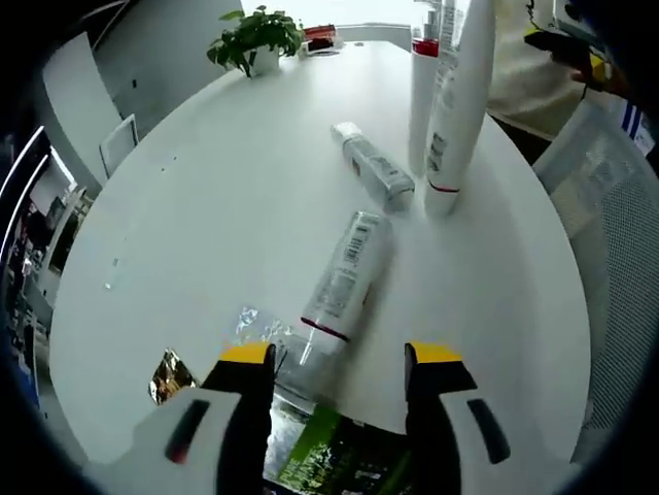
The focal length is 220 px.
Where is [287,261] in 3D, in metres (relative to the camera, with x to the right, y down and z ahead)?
(-0.036, 0.011, 0.166)

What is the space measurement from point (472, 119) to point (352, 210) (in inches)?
4.75

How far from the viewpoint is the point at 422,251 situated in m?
0.155

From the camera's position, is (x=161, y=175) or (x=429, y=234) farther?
(x=161, y=175)

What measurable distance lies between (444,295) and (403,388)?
0.226 feet

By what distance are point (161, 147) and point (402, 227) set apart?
612 mm

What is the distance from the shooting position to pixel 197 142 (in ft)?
1.092

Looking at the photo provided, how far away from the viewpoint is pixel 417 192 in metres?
0.186

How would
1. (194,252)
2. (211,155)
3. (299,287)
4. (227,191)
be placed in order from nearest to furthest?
(299,287), (194,252), (227,191), (211,155)

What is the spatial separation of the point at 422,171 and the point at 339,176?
83 millimetres

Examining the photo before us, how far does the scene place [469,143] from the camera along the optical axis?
10.3 centimetres

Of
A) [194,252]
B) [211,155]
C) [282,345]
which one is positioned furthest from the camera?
[211,155]

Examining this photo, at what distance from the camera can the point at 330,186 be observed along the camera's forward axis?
0.666 ft

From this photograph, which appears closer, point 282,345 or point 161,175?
point 282,345

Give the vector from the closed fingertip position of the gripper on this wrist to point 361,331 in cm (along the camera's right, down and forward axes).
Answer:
(2.1, 0.4, 0.7)

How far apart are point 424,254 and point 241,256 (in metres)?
0.149

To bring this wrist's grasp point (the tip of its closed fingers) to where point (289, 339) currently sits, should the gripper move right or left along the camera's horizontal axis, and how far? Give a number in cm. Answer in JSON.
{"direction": "left", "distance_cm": 2.7}

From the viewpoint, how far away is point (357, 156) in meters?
0.184

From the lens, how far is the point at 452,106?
8.8 centimetres

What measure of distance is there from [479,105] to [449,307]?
0.422 ft

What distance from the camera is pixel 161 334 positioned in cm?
14.3

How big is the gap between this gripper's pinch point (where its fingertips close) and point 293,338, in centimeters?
2.7

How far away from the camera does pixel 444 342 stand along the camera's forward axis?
0.119m

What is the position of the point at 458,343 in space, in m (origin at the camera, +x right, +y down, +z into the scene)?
(0.083, 0.064, 0.116)

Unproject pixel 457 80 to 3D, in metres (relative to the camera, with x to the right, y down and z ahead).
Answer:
(0.064, -0.085, 0.073)

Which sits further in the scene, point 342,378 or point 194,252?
point 194,252

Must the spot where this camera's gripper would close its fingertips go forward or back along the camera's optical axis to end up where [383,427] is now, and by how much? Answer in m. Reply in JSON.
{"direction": "back", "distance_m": 0.028}
